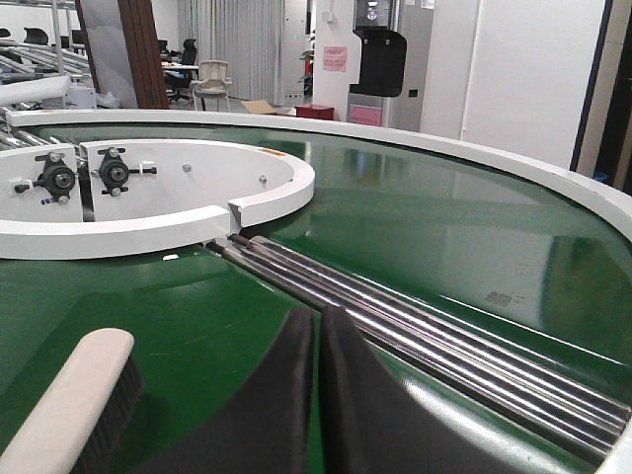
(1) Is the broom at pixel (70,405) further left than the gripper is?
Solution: yes
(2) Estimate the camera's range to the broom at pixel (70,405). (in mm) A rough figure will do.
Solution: 276
